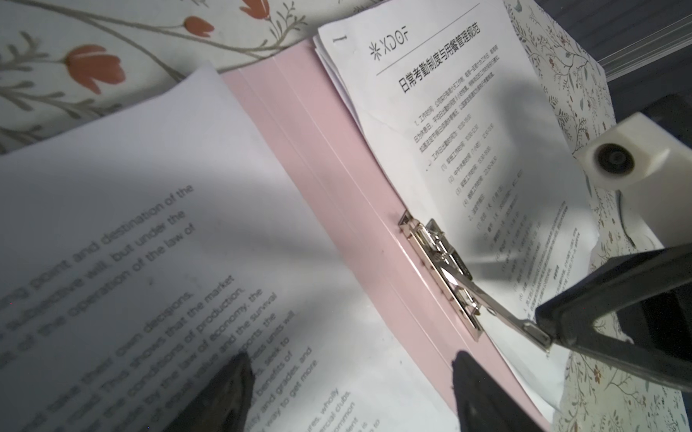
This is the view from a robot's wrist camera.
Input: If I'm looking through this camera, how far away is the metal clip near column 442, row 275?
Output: about 15.7 centimeters
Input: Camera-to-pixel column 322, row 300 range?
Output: about 11.8 centimeters
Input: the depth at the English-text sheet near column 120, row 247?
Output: about 8.6 centimeters
